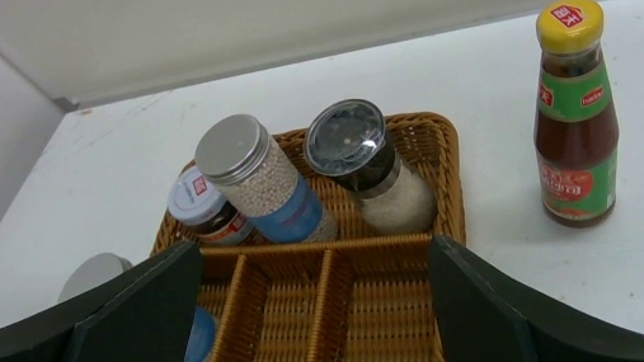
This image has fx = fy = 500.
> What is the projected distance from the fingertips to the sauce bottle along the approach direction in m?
0.139 metres
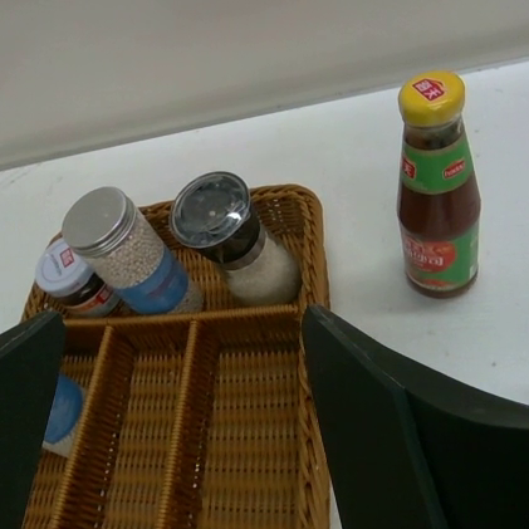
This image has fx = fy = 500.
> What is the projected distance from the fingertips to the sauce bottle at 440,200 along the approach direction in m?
0.138 metres
